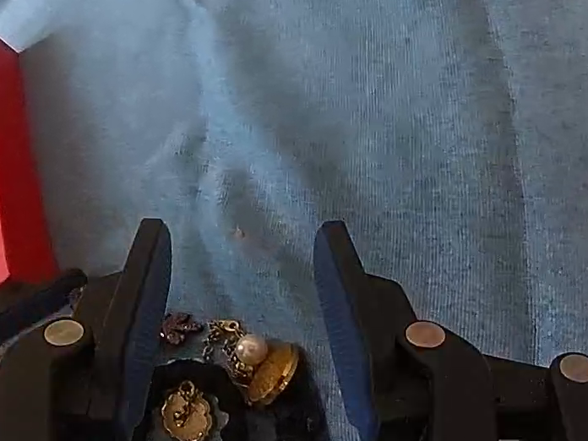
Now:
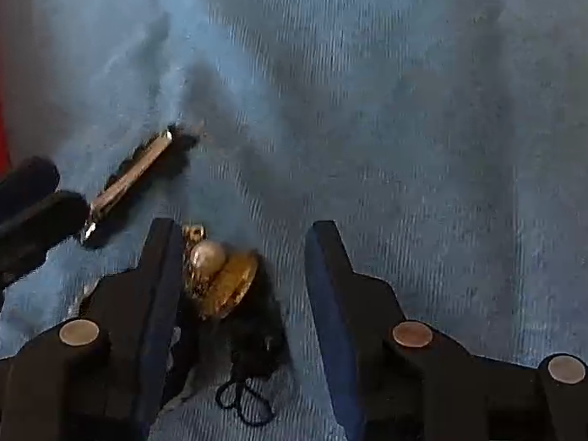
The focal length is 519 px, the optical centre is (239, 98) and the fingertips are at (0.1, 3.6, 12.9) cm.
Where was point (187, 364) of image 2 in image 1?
out of view
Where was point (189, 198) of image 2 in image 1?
[232, 296]
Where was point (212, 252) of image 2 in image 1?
[255, 344]
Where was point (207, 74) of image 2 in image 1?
[244, 177]
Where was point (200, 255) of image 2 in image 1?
[244, 348]
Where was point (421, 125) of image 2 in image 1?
[445, 222]
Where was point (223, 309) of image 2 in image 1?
[268, 397]
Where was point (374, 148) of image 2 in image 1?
[402, 245]
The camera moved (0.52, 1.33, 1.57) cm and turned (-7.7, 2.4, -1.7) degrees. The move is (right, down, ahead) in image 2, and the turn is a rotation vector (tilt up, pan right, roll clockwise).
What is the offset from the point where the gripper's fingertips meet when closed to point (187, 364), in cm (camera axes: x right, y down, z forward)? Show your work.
Same point in image 1: out of view, so can't triangulate
Depth by eye ≈ 15.0 cm
Right of the camera ≈ -1.7 cm
Down from the camera ≈ 8.5 cm
From the fingertips = (right, down, depth) − fingertips = (-1.7, 8.5, 15.0) − (0.1, 3.6, 12.9) = (-1.8, 4.9, 2.1) cm
If I closed now, would that point be between the fingertips? no
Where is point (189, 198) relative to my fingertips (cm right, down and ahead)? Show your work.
Same point in image 1: (232, 296)
Lens distortion: too large to triangulate
Depth by eye ≈ 18.5 cm
Right of the camera = (x − centre x) × depth ÷ focal length = (189 − 239) × 18.5 ÷ 519 = -1.8 cm
Down from the camera = (y − centre y) × depth ÷ focal length = (198 − 98) × 18.5 ÷ 519 = 3.6 cm
From the fingertips = (right, down, depth) − fingertips = (-1.8, 3.6, 18.5) − (0.1, 3.6, 12.9) = (-1.9, 0.0, 5.6) cm
If I closed now, would that point be between the fingertips? no
